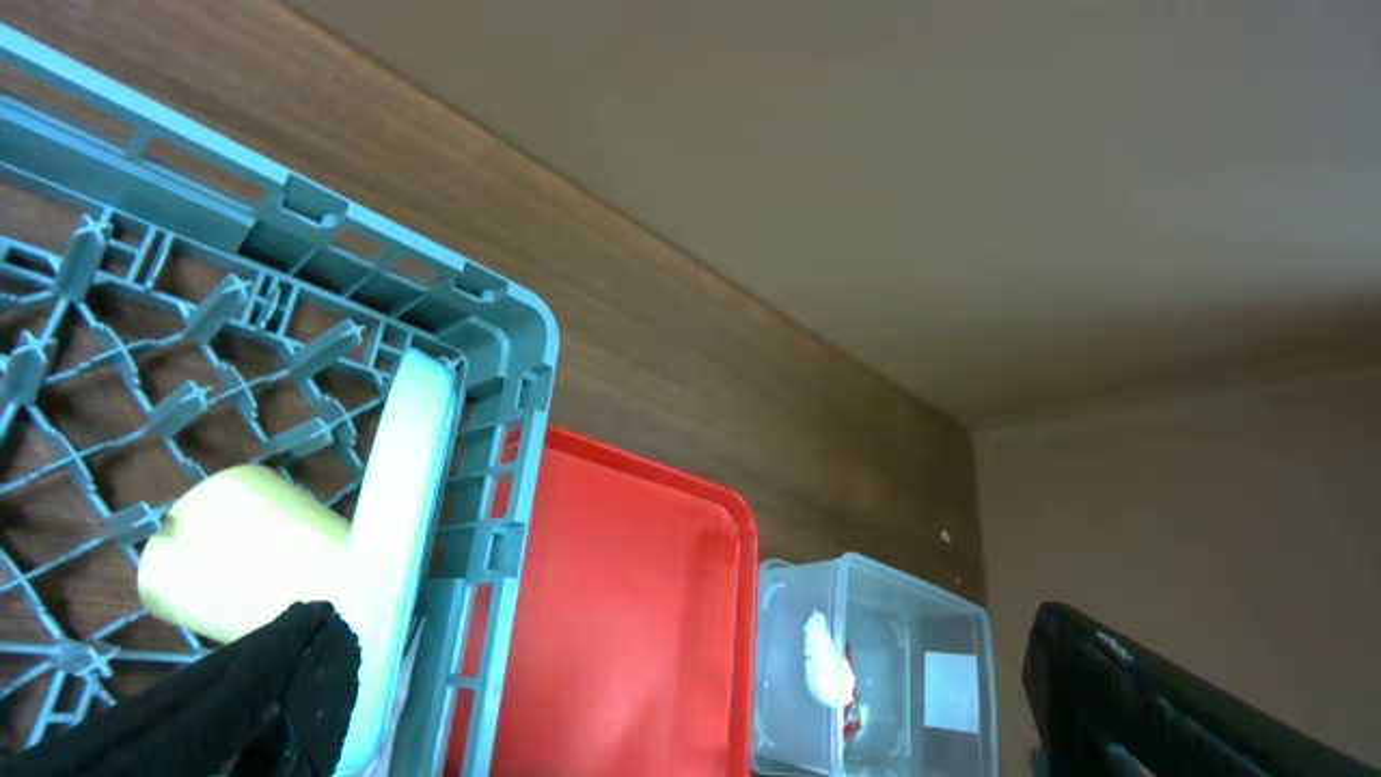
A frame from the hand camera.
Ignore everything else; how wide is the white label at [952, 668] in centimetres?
5.7
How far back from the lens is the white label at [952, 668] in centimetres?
77.2
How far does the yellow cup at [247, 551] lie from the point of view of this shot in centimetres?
29.6
